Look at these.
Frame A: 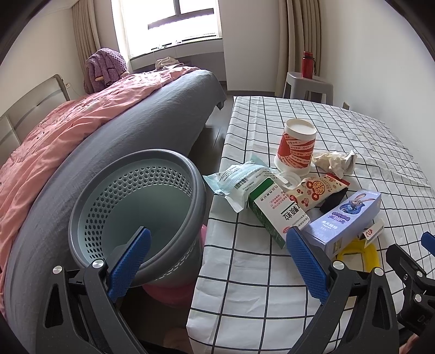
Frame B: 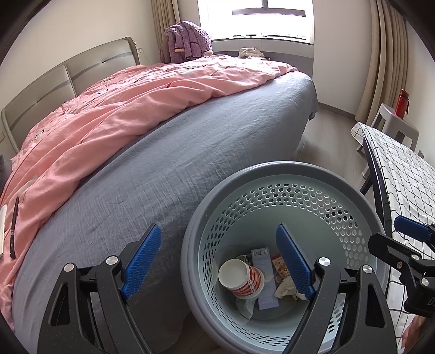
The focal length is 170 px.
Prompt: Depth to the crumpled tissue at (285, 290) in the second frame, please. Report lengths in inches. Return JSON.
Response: {"result_in": 11.3}

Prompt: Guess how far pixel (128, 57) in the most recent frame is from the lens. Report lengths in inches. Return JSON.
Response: {"result_in": 55.2}

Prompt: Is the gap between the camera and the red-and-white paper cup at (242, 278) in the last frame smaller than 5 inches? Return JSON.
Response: {"result": false}

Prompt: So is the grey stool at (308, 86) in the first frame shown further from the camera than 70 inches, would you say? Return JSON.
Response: {"result": false}

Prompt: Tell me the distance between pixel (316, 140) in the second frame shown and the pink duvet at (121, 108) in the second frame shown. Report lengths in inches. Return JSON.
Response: {"result_in": 49.9}

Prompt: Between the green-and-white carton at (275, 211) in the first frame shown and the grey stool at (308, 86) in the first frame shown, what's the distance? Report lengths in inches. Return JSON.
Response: {"result_in": 38.1}

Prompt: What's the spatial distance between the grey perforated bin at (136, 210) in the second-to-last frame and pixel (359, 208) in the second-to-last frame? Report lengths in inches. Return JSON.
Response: {"result_in": 18.0}

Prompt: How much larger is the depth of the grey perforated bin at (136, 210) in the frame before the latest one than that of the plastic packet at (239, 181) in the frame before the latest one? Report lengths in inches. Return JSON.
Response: {"result_in": 6.8}

